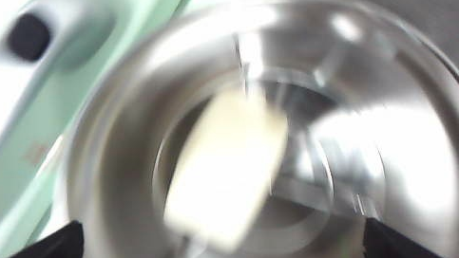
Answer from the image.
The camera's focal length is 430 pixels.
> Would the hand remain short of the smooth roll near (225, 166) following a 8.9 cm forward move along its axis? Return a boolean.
false
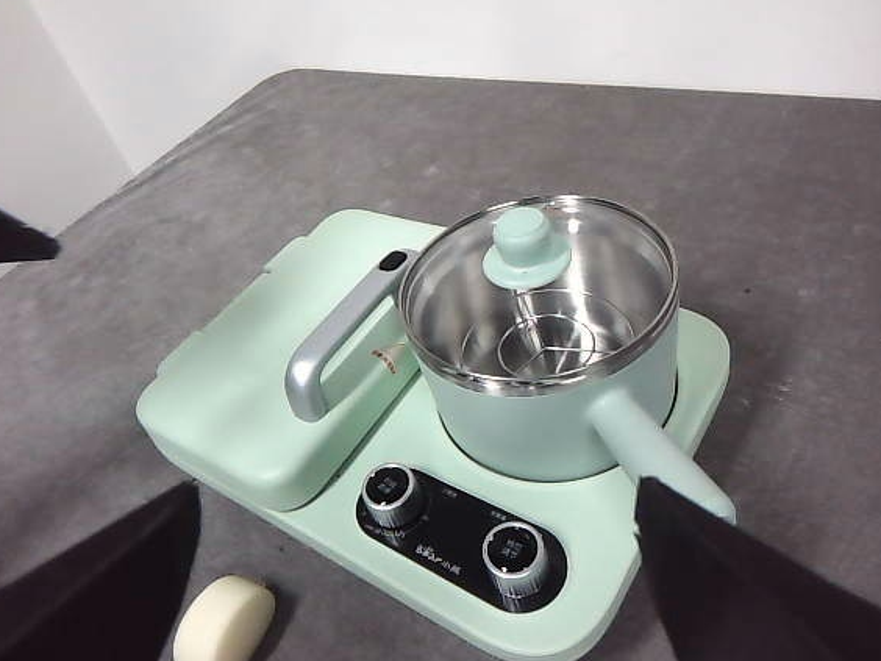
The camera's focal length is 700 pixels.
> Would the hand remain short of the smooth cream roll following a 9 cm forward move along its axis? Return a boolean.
true
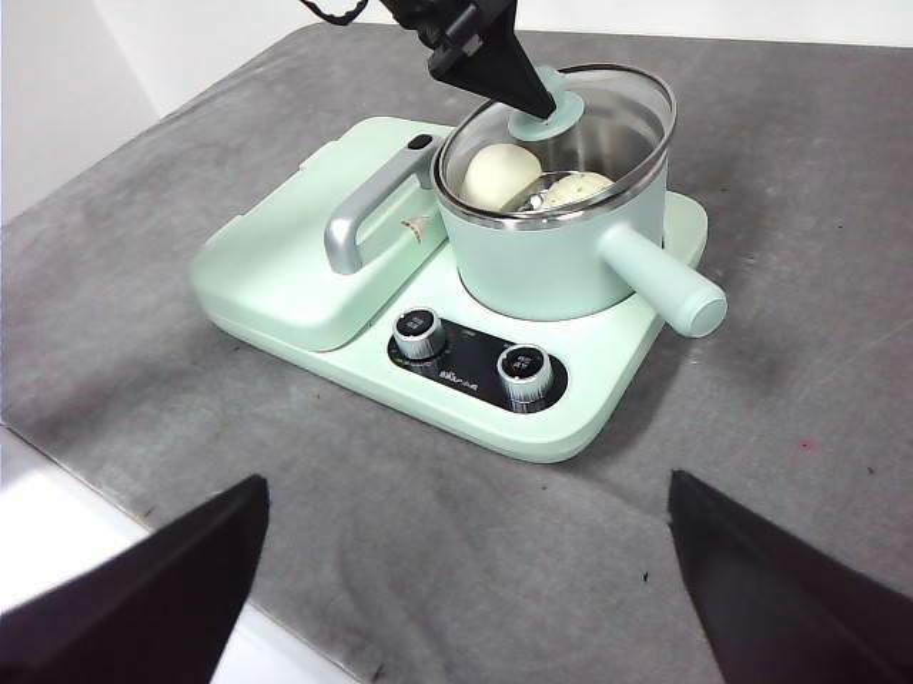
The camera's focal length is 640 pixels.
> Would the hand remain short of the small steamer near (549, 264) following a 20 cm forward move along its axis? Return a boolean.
true
